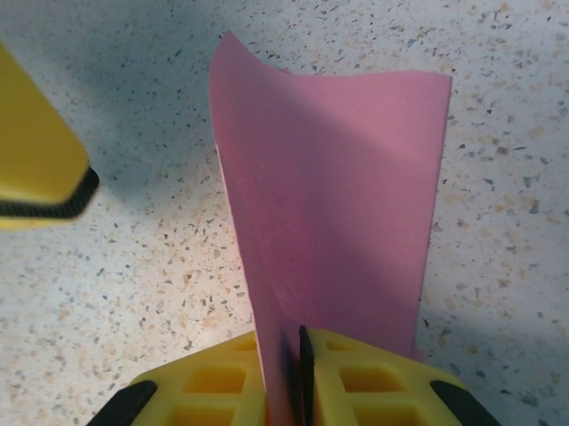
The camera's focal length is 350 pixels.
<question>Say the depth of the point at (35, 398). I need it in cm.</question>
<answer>Approximately 14.0 centimetres.</answer>
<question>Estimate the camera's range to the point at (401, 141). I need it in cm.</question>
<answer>Close to 12.4 centimetres.</answer>
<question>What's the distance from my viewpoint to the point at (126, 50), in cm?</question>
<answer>The point at (126, 50) sits about 21.5 centimetres away.</answer>
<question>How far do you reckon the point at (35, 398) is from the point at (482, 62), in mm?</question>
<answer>Somewhere around 217 millimetres.</answer>
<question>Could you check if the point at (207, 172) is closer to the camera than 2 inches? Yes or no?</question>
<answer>No</answer>
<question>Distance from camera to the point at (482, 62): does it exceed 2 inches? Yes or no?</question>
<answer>Yes</answer>
